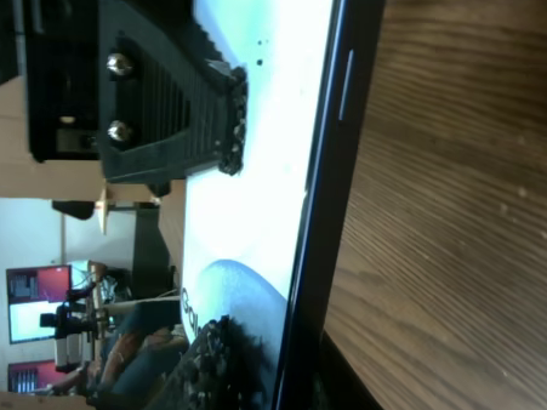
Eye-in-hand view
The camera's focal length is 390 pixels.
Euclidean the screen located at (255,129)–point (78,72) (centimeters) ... 9
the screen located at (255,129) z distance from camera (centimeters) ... 8
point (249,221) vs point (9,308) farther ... point (9,308)
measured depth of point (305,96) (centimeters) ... 6
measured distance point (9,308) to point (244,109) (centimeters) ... 336
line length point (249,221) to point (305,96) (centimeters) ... 3
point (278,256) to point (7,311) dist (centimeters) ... 336
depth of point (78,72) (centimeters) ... 14
